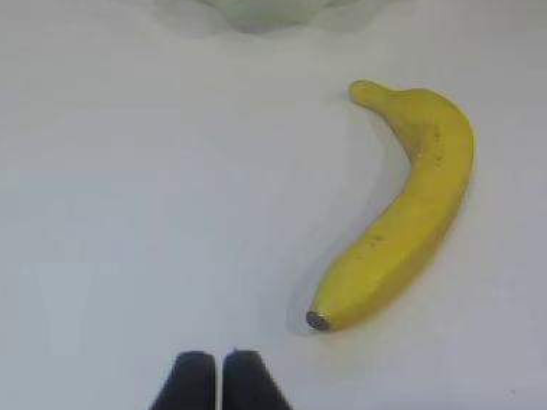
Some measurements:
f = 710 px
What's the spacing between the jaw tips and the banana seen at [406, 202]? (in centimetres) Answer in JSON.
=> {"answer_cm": 29.2}
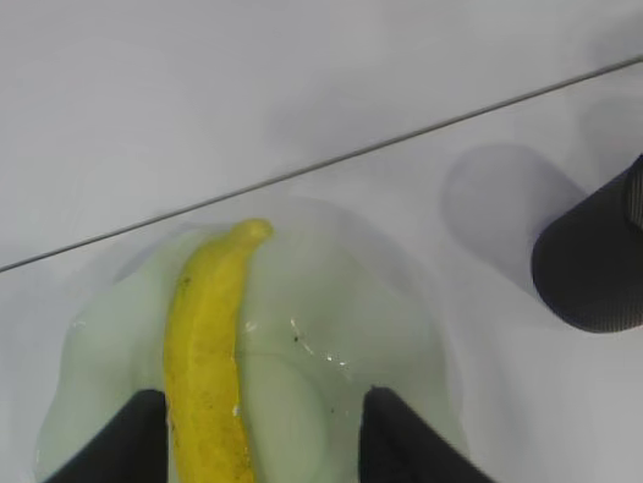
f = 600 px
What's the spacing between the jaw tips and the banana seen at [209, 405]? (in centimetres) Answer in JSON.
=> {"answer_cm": 20.8}
